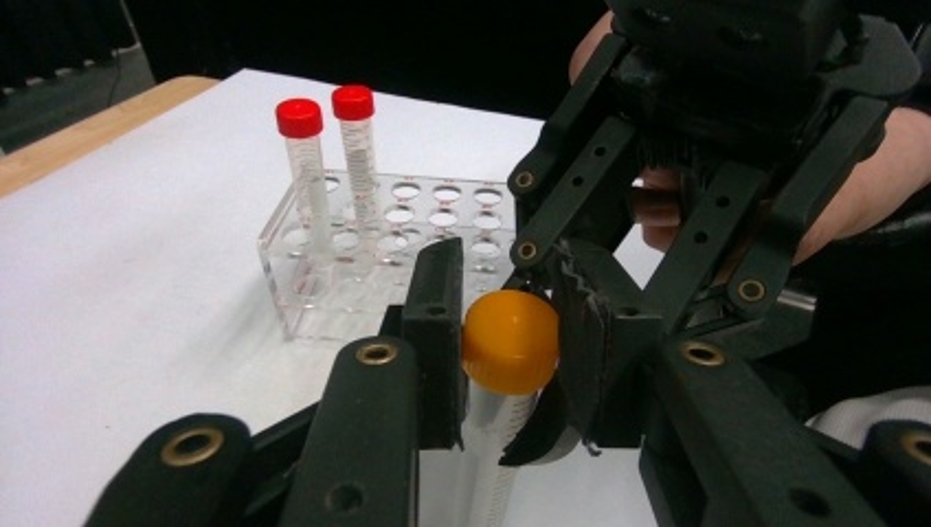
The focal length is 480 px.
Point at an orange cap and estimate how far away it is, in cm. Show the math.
Position in the image: (512, 321)
Endpoints: (510, 290), (510, 394)
Size in pixels = 394 − 290 = 104 px
Real size ≈ 2.0 cm
Distance from the camera = focal length × real size / size in pixels = 480 × 2.0 / 104 = 9.2 cm
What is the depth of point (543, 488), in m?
0.224
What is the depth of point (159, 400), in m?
0.247
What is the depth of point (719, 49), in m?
0.114
